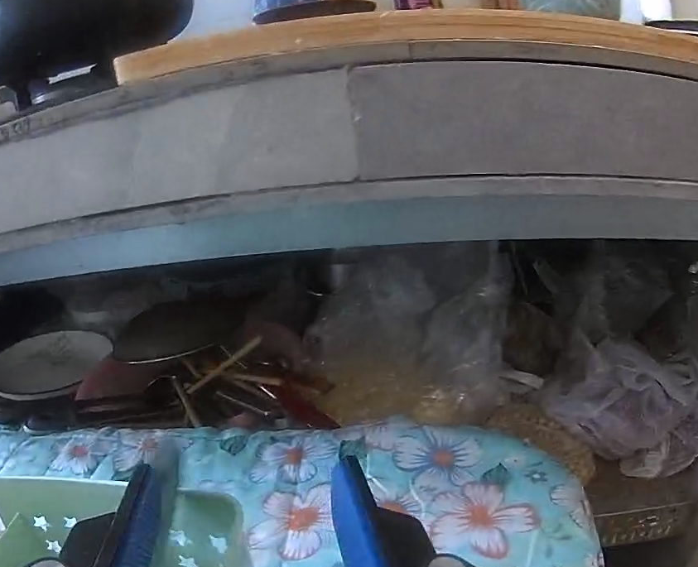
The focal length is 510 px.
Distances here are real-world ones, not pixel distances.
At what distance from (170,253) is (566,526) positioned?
0.326 m

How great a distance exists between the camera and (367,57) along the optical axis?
0.227m

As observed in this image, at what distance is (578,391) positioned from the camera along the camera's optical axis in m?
0.507

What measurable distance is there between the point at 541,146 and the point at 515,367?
39.0 cm

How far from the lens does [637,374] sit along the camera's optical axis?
485 millimetres

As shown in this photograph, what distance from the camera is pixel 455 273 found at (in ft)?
1.679

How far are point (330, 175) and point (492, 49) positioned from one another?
4.09 inches

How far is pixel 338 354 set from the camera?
20.44 inches

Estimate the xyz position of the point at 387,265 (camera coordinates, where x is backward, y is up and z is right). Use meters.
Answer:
(-0.521, 0.019, 0.039)

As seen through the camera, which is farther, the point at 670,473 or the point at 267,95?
the point at 670,473

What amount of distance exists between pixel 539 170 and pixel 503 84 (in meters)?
0.046

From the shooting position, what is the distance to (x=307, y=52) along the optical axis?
0.227 meters

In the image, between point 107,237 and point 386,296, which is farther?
point 386,296

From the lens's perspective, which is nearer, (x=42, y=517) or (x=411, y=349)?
(x=42, y=517)

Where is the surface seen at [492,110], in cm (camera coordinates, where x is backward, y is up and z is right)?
(-23.2, 8.4, 7.2)

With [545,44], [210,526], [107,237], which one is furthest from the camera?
[107,237]

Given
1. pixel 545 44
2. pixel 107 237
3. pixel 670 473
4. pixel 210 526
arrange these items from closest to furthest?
pixel 210 526, pixel 545 44, pixel 107 237, pixel 670 473

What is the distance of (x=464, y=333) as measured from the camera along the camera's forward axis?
0.505 m

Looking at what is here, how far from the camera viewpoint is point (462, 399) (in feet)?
1.572

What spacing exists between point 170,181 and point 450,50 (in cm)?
15.6

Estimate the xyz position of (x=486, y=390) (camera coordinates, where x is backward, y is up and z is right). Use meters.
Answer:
(-0.494, -0.102, 0.141)

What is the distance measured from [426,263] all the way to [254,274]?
317 mm

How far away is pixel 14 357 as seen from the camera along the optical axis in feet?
2.116
